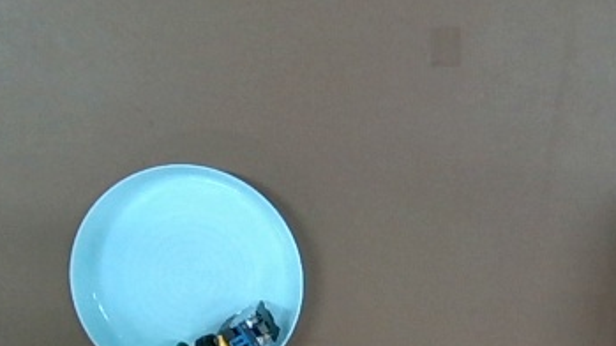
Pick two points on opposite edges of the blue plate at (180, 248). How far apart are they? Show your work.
Real span ≈ 18.3 cm
Edge pixels: (71, 279), (302, 279)
Span in pixels = 302 − 71 = 231 px
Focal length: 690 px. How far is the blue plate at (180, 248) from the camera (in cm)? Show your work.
Depth = focal length × real span ÷ span in pixels = 690 × 18.3 ÷ 231 = 54.7 cm
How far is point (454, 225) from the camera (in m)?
0.548
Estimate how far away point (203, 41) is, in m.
0.522
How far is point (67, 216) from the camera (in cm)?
54.6
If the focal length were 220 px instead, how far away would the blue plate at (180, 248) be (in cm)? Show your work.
Depth = focal length × real span ÷ span in pixels = 220 × 18.3 ÷ 231 = 17.4 cm
